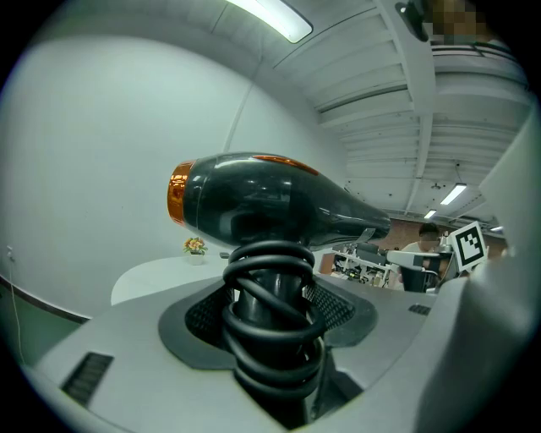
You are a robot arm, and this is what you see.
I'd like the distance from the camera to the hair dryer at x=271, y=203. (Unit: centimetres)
I'd estimate 7.5 cm.
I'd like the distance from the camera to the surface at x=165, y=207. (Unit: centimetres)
I'd estimate 59.6 cm.
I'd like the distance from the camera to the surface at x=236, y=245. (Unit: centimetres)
I'd estimate 8.6 cm.
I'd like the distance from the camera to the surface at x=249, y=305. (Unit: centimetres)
I'd estimate 6.7 cm.
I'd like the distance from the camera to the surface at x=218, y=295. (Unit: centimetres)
I'd estimate 6.6 cm.
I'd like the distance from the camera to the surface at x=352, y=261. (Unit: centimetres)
I'd estimate 353.6 cm.
